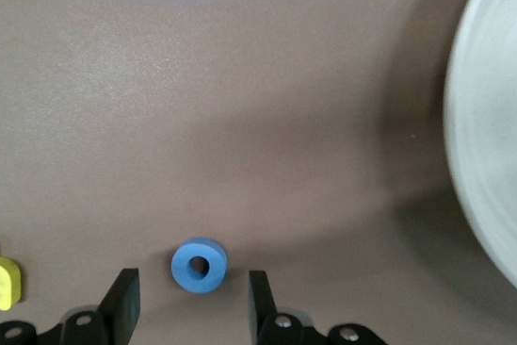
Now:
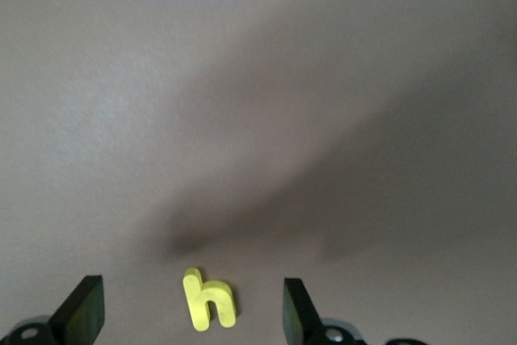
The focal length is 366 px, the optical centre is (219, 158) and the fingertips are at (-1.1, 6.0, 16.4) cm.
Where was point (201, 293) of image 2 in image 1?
out of view
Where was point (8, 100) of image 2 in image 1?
out of view
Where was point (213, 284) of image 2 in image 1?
[0, 261]
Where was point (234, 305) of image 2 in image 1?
[18, 289]
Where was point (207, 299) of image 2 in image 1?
out of view
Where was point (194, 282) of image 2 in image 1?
out of view
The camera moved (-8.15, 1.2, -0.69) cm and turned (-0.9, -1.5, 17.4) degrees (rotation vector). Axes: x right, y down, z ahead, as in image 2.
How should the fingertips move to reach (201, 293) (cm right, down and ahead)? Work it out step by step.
Match in image 1: out of view, so can't triangulate
Estimated depth ≈ 18.9 cm
Right of the camera = (x − centre x) × depth / focal length = (201 − 219) × 18.9 / 366 = -0.9 cm
Down from the camera = (y − centre y) × depth / focal length = (293 − 158) × 18.9 / 366 = 7.0 cm
From the fingertips = (right, down, depth) − fingertips = (-0.9, 7.0, 18.9) − (-1.1, 6.0, 16.4) = (0.2, 1.0, 2.5) cm
Would the fingertips close on that exact spot? no
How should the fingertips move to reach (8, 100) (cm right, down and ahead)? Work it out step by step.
Match in image 1: out of view, so can't triangulate
Estimated depth ≈ 18.4 cm
Right of the camera = (x − centre x) × depth / focal length = (8 − 219) × 18.4 / 366 = -10.6 cm
Down from the camera = (y − centre y) × depth / focal length = (100 − 158) × 18.4 / 366 = -2.9 cm
From the fingertips = (right, down, depth) − fingertips = (-10.6, -2.9, 18.4) − (-1.1, 6.0, 16.4) = (-9.5, -8.9, 2.0) cm
Would the fingertips close on that exact spot? no
